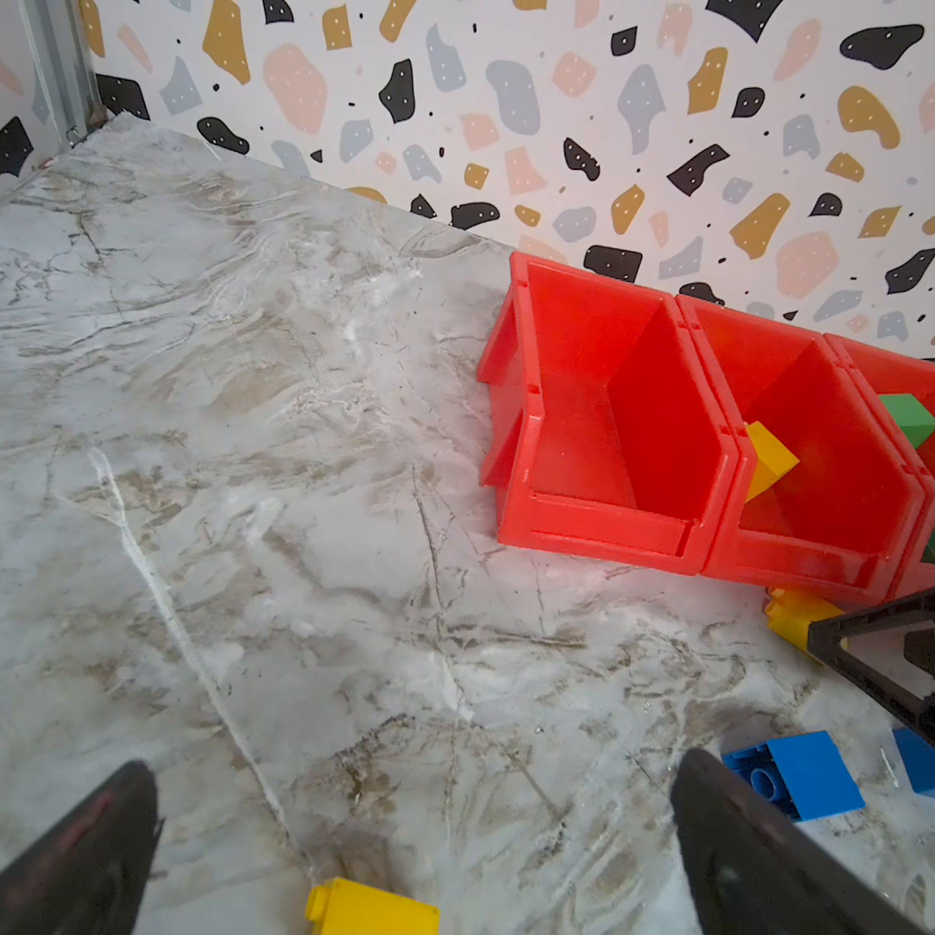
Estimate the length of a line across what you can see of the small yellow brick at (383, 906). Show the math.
True size ~ 4.3 cm
Endpoints: (306, 906), (433, 906)
Apparent size = 433 - 306 = 127 px
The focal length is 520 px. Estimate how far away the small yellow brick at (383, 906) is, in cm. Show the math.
Distance = focal length * true size / apparent size = 520 * 4.3 / 127 = 17.6 cm
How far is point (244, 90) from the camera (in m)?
0.472
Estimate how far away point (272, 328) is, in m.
0.368
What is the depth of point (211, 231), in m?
0.413
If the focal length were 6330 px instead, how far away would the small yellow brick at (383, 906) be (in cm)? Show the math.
Distance = focal length * true size / apparent size = 6330 * 4.3 / 127 = 214.3 cm
